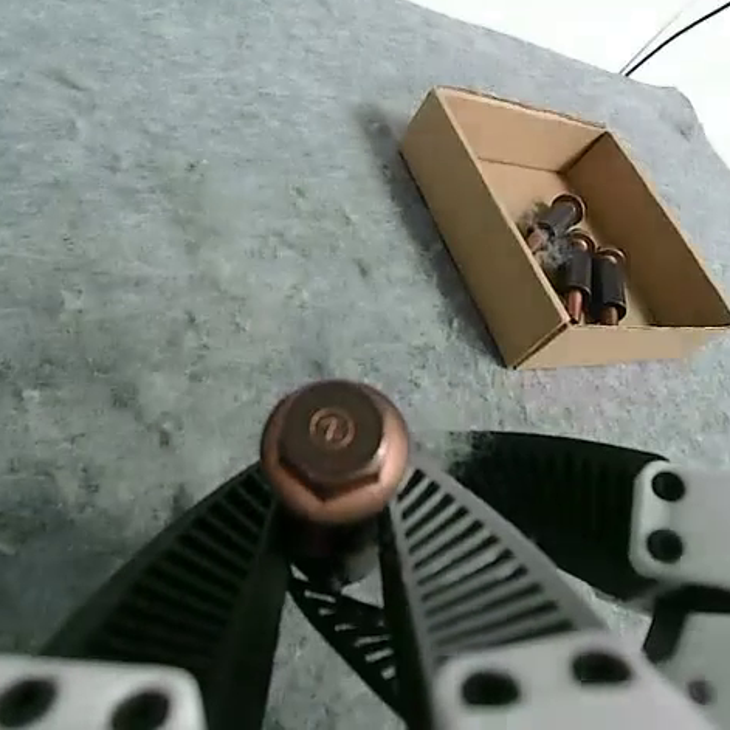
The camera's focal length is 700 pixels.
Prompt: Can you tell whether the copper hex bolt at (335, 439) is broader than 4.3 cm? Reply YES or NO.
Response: NO

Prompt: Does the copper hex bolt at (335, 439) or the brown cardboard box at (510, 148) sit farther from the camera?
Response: brown cardboard box

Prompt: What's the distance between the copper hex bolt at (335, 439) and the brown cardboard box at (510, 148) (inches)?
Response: 13.1

